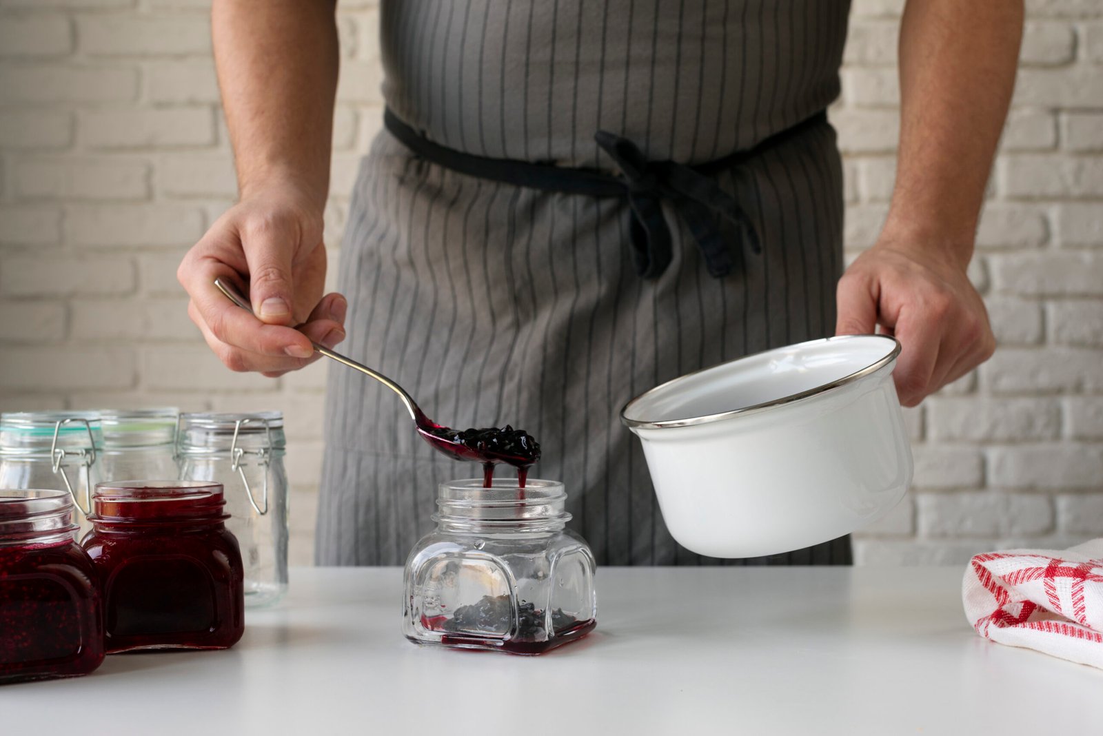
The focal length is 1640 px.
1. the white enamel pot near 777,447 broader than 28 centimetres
Nope.
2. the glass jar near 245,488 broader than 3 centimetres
Yep.
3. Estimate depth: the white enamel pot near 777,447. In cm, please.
Approximately 83.2 centimetres.
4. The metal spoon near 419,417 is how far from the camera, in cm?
Approximately 96.4 centimetres.
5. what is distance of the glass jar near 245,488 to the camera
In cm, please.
Approximately 99.5 centimetres.
